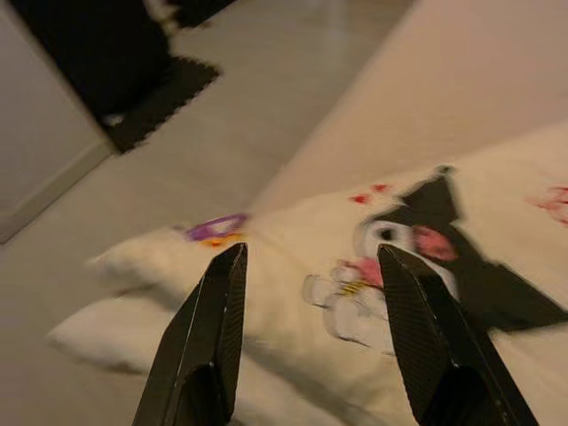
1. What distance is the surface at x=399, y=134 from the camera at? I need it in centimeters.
58.6
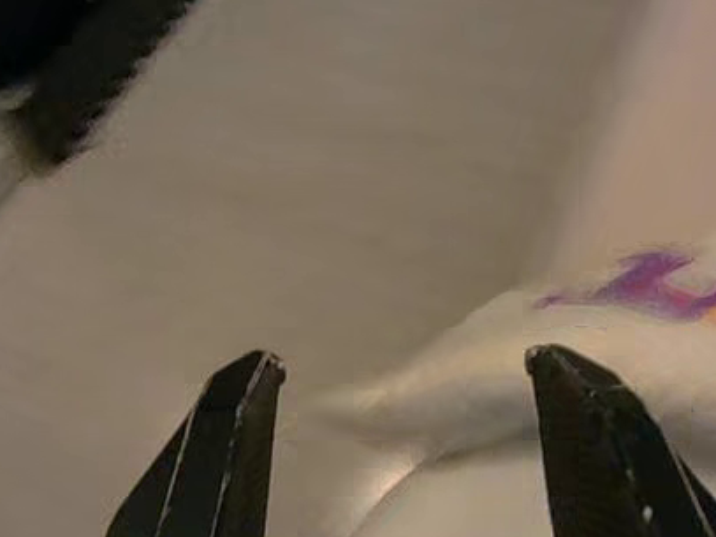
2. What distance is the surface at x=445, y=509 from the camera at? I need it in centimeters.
36.9
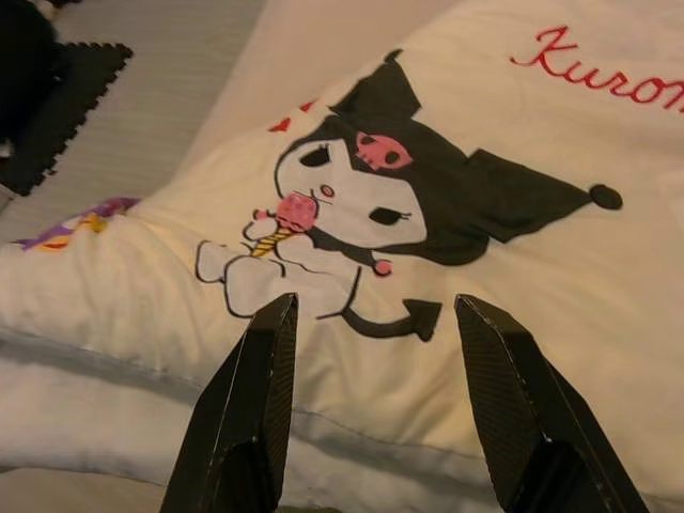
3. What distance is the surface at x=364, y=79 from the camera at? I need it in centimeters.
34.7
